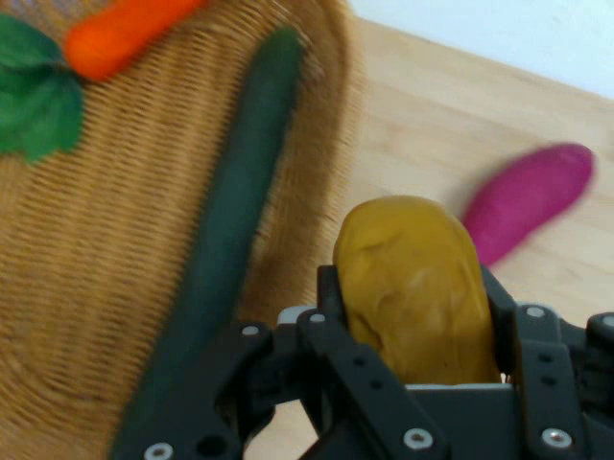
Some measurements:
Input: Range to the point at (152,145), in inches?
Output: I'd estimate 15.6 inches.
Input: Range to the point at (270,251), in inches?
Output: I'd estimate 14.4 inches.
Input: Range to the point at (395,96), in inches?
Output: I'd estimate 15.9 inches.
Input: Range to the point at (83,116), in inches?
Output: I'd estimate 15.9 inches.
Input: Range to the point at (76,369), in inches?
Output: I'd estimate 14.0 inches.
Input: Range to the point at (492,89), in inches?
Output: I'd estimate 15.8 inches.
